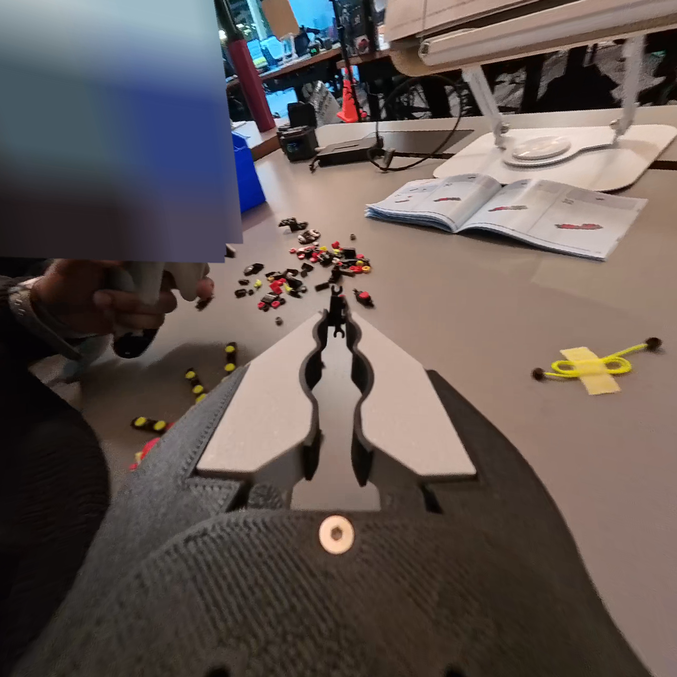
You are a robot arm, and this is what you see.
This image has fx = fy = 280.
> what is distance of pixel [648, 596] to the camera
0.114 m or so.
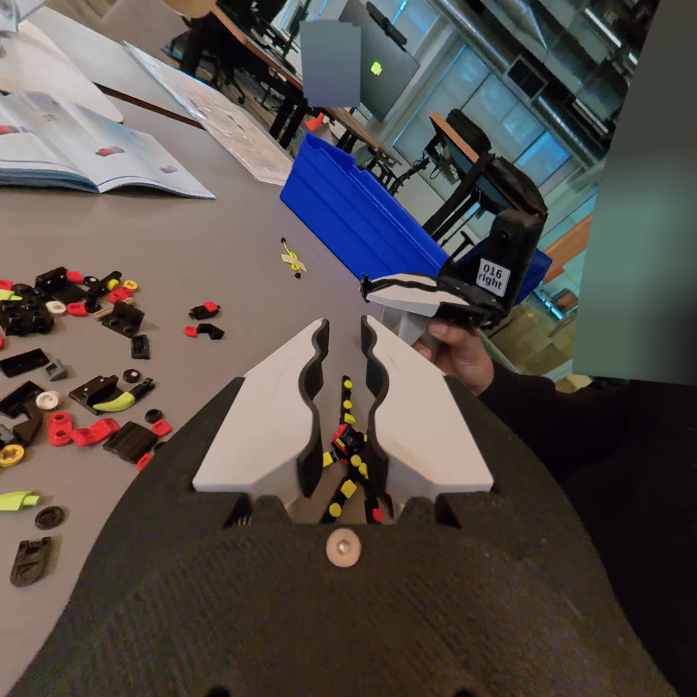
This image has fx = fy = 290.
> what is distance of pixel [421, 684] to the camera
0.037 m or so.
